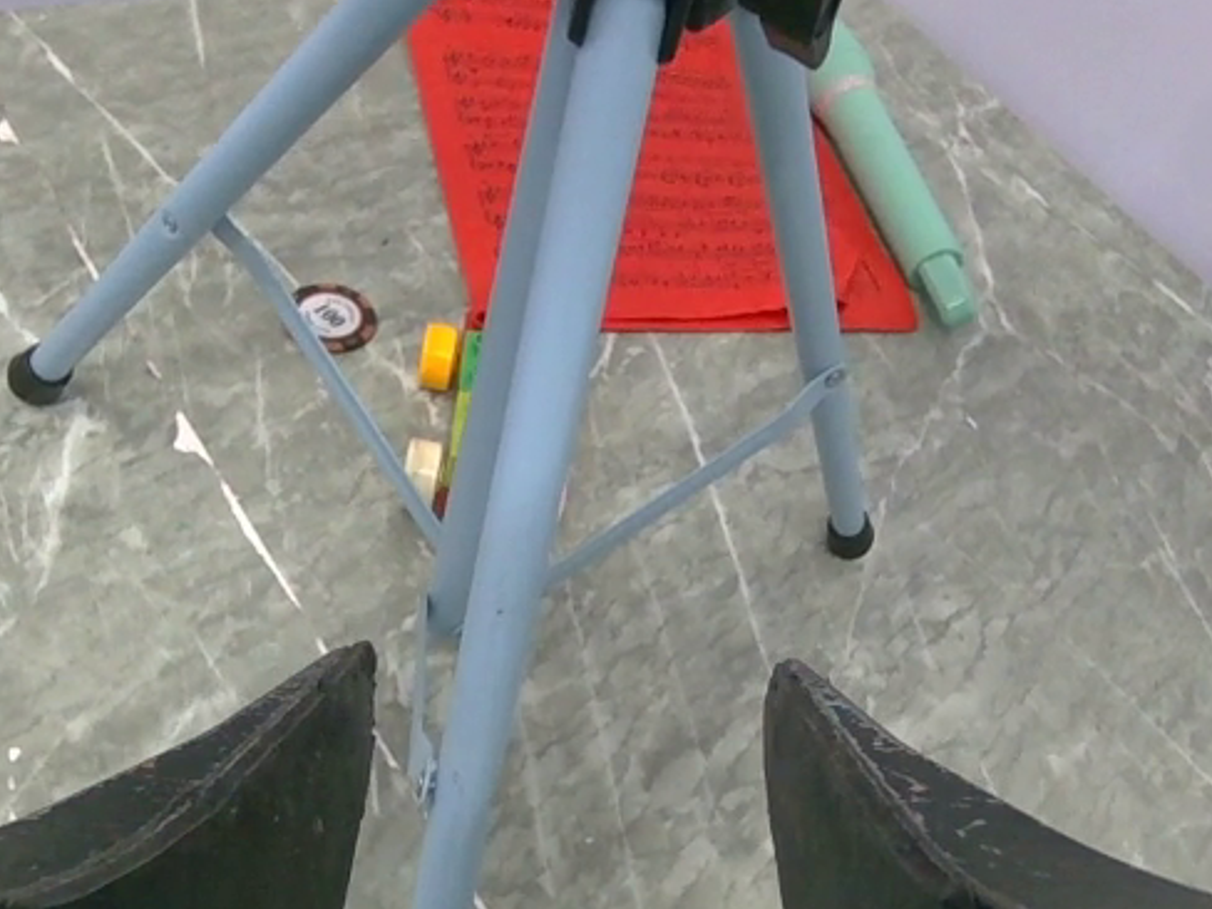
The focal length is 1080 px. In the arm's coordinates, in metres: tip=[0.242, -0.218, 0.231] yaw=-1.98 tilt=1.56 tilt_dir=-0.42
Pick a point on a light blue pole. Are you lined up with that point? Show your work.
Light blue pole: pixel (612, 83)
Where the gripper would land if lowered straight down: (466, 899)
Error right in the image ≈ -0.005 m (measured in the arm's xy plane; from this camera angle, the point appears right of the landing spot)
Error up in the image ≈ 0.083 m
Image right, in the arm's axes = (cos(yaw), sin(yaw)) = (cos(-1.98), sin(-1.98)) = (-0.398, -0.917)
Image up, in the arm's axes = (-sin(yaw), cos(yaw)) = (0.917, -0.398)
Move = error right · image right + error up · image up = -0.005 · (-0.398, -0.917) + 0.083 · (0.917, -0.398) = (0.078, -0.028) m
New position = tip + move = (0.242, -0.218) + (0.078, -0.028) = (0.320, -0.246) m
Distance to move = √(0.078² + (-0.028)²) = 0.083 m
Lined up (within 0.02 m)? 0.083 ≥ 0.02, so no
